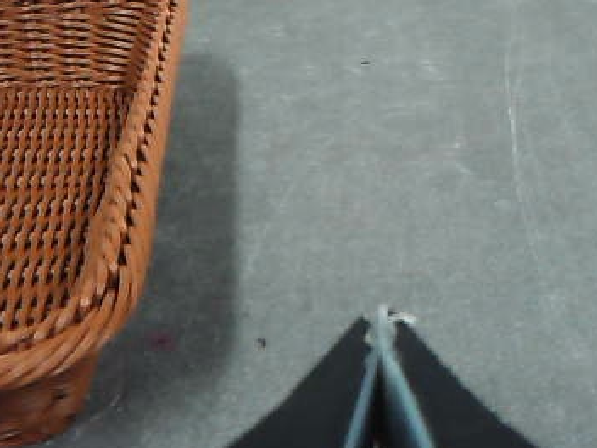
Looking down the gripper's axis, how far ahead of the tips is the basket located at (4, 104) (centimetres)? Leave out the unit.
28.8

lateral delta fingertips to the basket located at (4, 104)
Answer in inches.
left 8.0

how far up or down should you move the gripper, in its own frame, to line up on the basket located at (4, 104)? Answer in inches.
down 1.3

